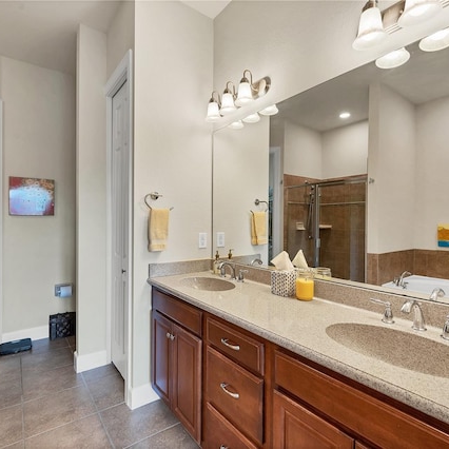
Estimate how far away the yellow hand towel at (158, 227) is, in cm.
200.7
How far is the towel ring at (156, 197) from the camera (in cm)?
203.9
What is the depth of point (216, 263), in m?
2.26
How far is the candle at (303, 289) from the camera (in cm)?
151.4
